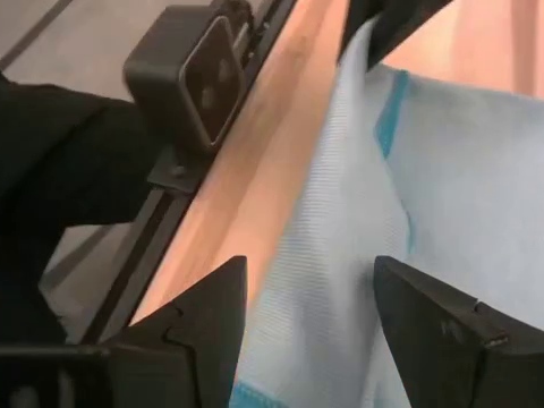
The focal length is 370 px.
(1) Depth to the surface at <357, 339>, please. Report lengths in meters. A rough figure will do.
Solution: In camera coordinates, the surface at <357, 339> has a depth of 0.12 meters.
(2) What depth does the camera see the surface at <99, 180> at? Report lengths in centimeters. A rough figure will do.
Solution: The estimated depth of the surface at <99, 180> from the camera is 45 centimeters.
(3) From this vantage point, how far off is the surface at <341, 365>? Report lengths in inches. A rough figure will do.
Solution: The z-distance from the camera to the surface at <341, 365> is 5 inches.
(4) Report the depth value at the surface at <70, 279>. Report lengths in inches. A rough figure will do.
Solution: The distance between the lens and the surface at <70, 279> is 38 inches.
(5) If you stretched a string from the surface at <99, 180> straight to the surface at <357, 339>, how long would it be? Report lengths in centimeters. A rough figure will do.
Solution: The straight-line distance between the surface at <99, 180> and the surface at <357, 339> is 42 centimeters.
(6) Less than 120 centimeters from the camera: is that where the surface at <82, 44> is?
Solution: no
